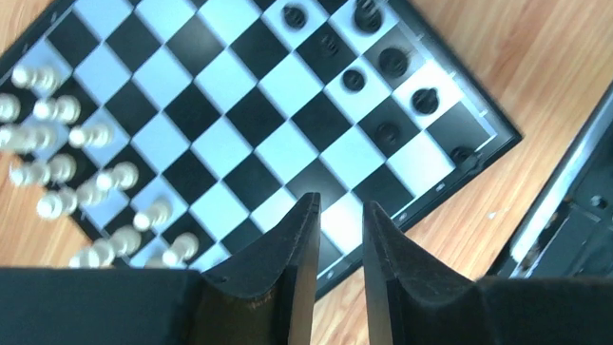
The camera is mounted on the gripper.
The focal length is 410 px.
State the distance between the gripper fingertips and the board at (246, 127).
A) 8.2 cm
B) 14.8 cm
C) 2.5 cm
D) 4.5 cm
Answer: B
How far back from the lens is the black pawn at (425, 96)?
A) 26.2 cm
B) 45.3 cm
Answer: A
Is the pointing axis of your fingers within 4 cm of the black pawn at (425, 96)?
A) No
B) Yes
Answer: A
